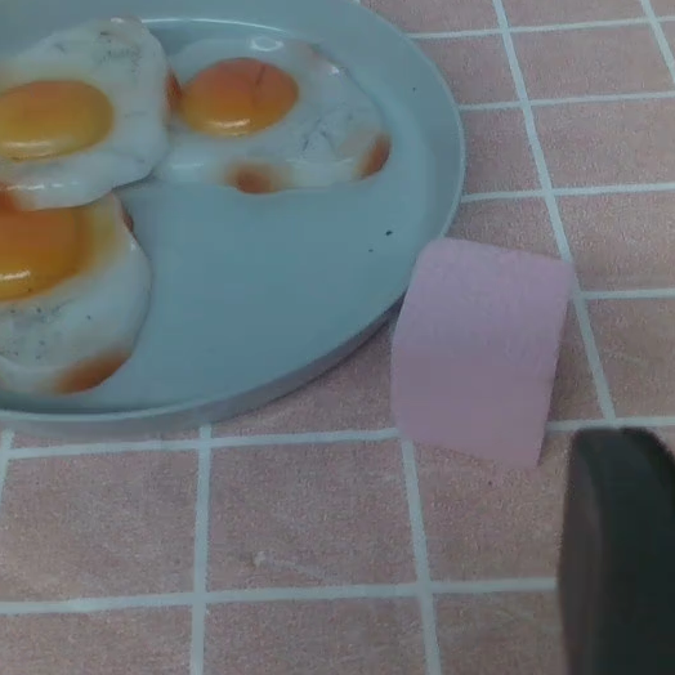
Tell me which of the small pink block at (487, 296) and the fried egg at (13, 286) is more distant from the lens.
the fried egg
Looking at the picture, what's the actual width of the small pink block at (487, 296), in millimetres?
approx. 35 mm
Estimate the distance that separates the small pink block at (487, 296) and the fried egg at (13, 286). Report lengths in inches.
approx. 4.9 in
